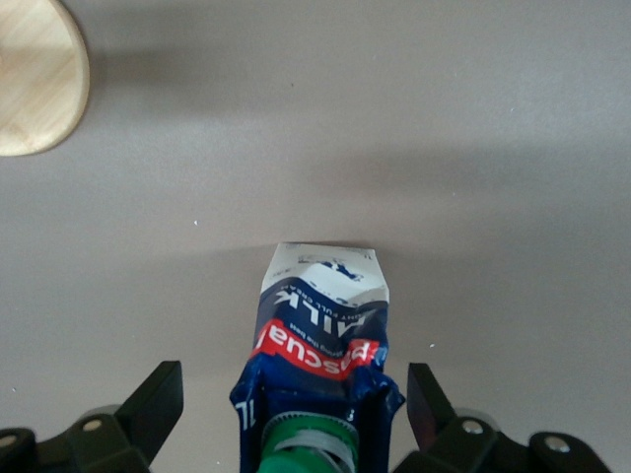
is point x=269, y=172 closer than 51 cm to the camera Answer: Yes.
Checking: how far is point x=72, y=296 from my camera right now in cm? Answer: 31.2 cm.
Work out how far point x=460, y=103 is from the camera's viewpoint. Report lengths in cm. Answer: 27.2 cm.
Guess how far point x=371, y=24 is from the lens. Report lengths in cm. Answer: 26.1 cm.
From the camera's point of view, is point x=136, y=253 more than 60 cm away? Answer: No.
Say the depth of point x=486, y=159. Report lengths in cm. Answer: 28.1 cm.
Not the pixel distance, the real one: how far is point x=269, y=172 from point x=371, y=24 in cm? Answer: 12.5 cm.
